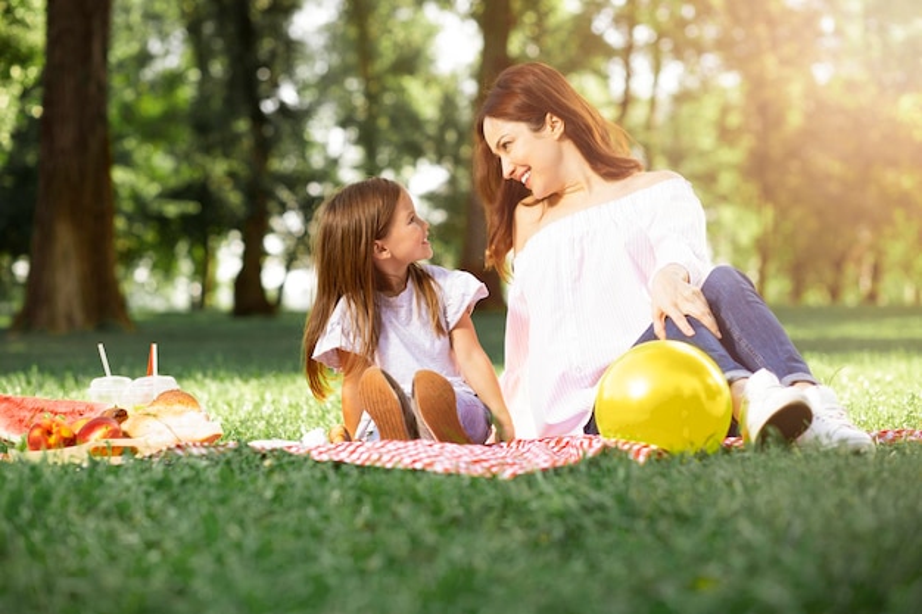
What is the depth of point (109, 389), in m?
5.46
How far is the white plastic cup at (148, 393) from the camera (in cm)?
542.6
